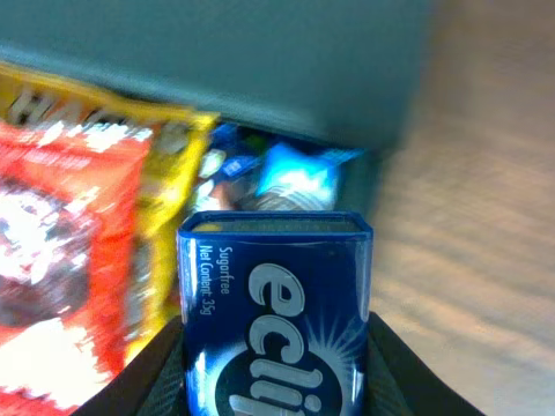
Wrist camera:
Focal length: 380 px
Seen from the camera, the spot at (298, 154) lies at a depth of 17.8 cm.
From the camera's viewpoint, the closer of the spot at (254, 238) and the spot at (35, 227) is the spot at (254, 238).
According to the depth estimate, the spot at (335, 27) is 14.4 cm from the camera.
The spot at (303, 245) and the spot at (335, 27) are 10.7 cm apart.
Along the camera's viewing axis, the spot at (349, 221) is 8.1 cm out.
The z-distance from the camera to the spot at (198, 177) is 18.7 cm.
